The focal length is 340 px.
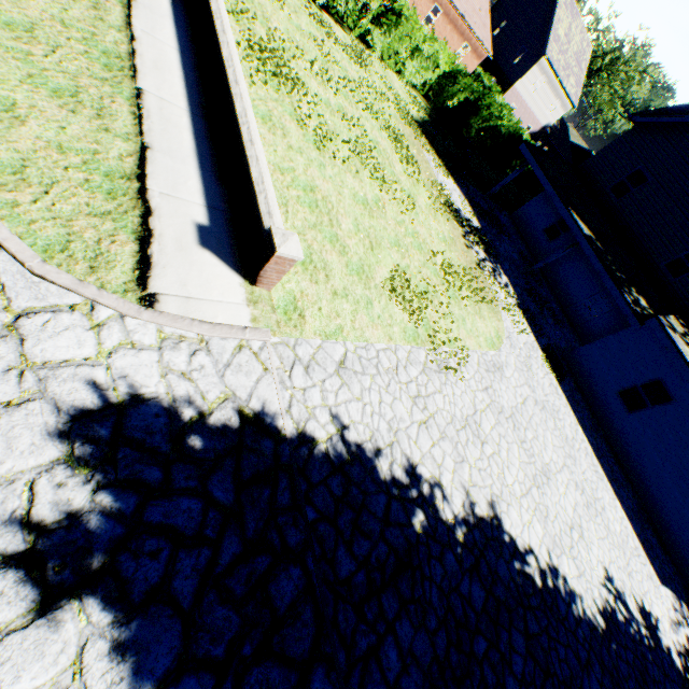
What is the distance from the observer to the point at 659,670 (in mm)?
8242

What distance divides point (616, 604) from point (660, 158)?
1988 centimetres

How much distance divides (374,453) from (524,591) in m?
4.09

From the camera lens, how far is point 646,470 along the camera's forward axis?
517 inches

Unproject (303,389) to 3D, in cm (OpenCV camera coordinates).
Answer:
(-62, 66, 512)

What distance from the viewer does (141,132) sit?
5.20 m

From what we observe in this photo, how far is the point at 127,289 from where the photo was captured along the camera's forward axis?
4000 mm

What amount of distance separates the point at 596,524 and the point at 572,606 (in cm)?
348

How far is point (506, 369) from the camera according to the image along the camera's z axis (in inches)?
409

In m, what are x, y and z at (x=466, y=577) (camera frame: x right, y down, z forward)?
(1.97, 3.76, 5.56)

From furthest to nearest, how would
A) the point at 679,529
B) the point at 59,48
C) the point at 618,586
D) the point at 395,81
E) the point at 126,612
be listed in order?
the point at 395,81 > the point at 679,529 > the point at 618,586 > the point at 59,48 > the point at 126,612

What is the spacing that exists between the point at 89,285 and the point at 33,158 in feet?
5.66

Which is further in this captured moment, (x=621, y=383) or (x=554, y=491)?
(x=621, y=383)

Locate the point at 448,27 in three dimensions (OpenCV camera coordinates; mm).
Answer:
(9151, -27926, 30344)

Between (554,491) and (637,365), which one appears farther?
(637,365)

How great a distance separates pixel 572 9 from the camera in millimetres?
36062

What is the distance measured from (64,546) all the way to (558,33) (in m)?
52.7

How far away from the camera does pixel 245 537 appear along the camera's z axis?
146 inches

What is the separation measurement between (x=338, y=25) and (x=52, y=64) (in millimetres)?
15714

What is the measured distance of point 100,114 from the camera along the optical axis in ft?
15.9

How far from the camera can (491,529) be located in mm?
6523

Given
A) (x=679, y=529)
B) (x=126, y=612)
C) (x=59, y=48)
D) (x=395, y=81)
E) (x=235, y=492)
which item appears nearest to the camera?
(x=126, y=612)

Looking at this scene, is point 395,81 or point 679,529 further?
point 395,81
